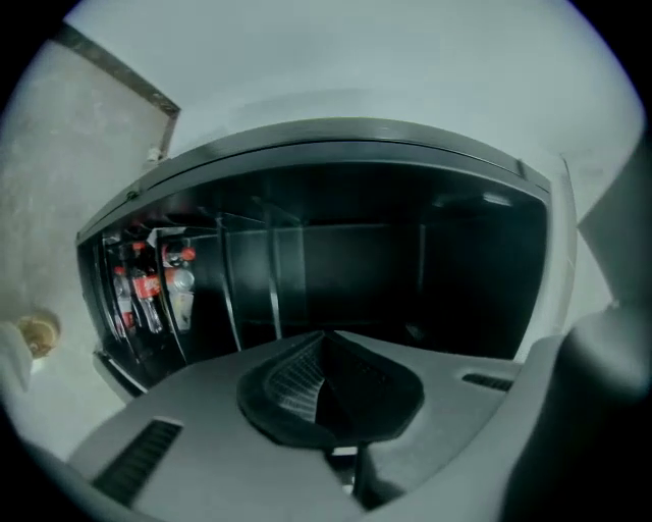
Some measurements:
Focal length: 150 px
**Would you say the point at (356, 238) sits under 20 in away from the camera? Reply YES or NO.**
YES

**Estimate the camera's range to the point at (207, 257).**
14.5 in or so.

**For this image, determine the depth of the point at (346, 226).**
About 13.9 in from the camera.

